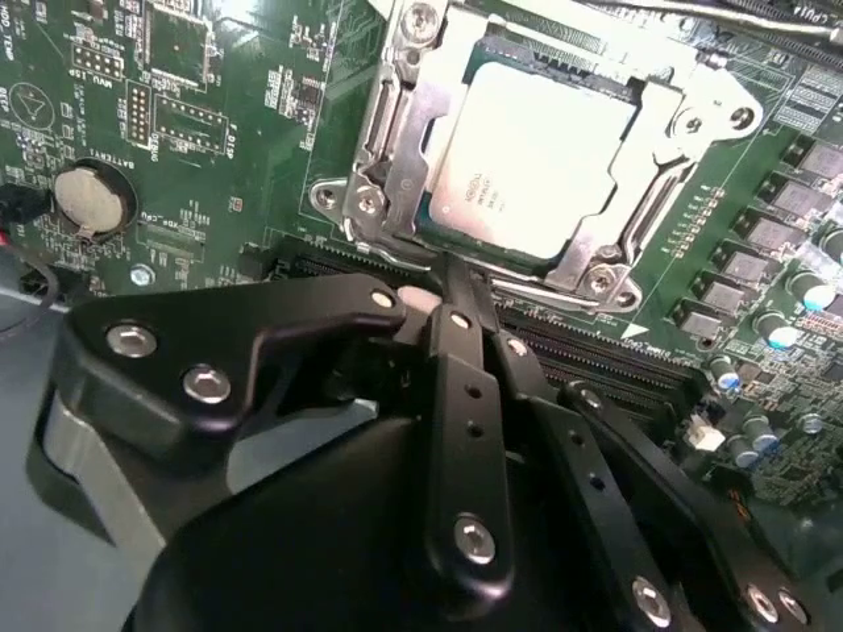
Give your best guess for how wide the chip at (x=545, y=165) is. (in cm) Write numbers in words. -> Four centimetres
Who's closer to the camera, the chip at (x=545, y=165) or the green board at (x=225, y=198)? -> The chip
I'm wondering how far the green board at (x=225, y=198) is from the chip at (x=545, y=165). (in cm) Write numbers in words. -> Nine centimetres
